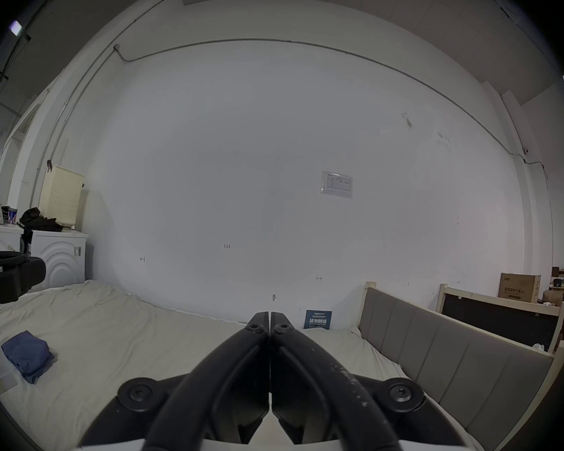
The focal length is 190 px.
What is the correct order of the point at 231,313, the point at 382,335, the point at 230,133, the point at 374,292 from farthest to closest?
1. the point at 230,133
2. the point at 231,313
3. the point at 374,292
4. the point at 382,335

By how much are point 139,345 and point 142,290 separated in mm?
724

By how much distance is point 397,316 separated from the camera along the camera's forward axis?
27.89 inches

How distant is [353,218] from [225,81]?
155.2 cm

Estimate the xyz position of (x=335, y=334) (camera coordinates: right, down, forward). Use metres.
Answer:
(0.337, 0.660, 1.000)

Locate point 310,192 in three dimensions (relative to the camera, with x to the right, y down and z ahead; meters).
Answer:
(0.191, -0.221, 1.231)

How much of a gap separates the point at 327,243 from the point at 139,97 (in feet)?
7.305

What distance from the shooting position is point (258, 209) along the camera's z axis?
119.6cm

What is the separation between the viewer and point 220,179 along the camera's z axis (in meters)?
1.199

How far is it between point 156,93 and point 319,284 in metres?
2.214

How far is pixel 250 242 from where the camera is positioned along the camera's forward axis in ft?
3.837

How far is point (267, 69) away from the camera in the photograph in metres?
1.337

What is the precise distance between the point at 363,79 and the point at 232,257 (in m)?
2.044

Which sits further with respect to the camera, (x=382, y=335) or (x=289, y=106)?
(x=289, y=106)

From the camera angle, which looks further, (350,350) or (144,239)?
(144,239)

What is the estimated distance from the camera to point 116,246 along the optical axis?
1101mm

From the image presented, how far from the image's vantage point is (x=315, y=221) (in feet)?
3.978

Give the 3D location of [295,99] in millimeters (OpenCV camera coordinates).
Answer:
(118, -1017, 1309)

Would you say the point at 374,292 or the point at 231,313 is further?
the point at 231,313

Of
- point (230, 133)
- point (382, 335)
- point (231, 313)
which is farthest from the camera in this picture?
point (230, 133)

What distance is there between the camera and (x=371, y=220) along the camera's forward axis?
123.8 centimetres

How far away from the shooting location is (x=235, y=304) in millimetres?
1115

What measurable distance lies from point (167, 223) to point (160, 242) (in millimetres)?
146
